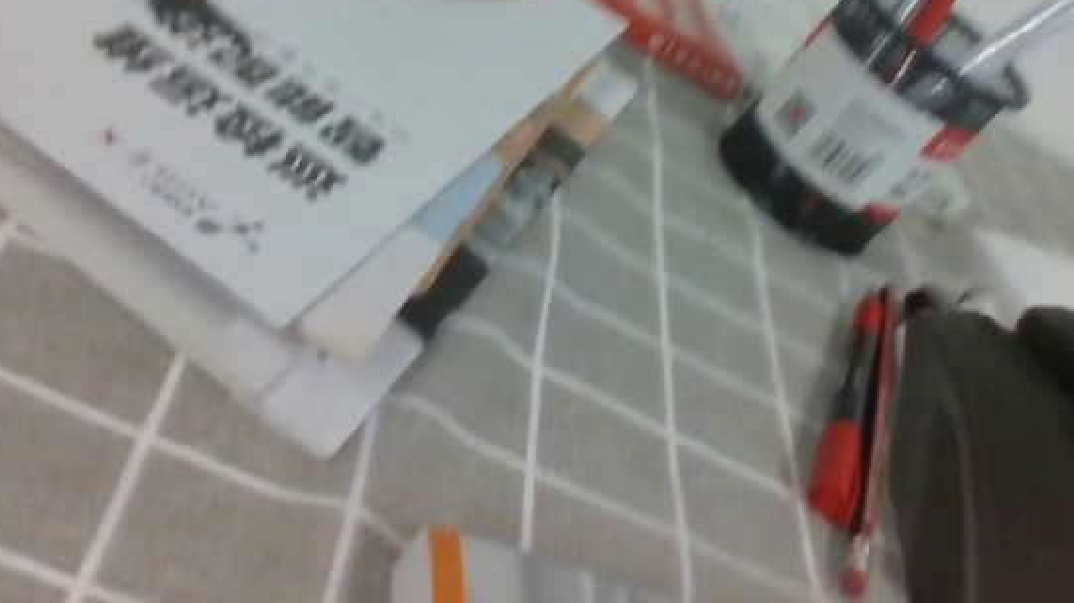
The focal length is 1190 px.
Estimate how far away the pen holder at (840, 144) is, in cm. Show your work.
True size ~ 12.0 cm
Edges: (788, 227), (956, 15)
Size in pixels = sqrt((956 - 788)**2 + (227 - 15)**2) = 270 px
Distance from the camera = focal length * true size / size in pixels = 1190 * 12.0 / 270 = 52.9 cm
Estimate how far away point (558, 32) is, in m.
0.500
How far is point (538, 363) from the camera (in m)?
0.356
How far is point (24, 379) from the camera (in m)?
0.259
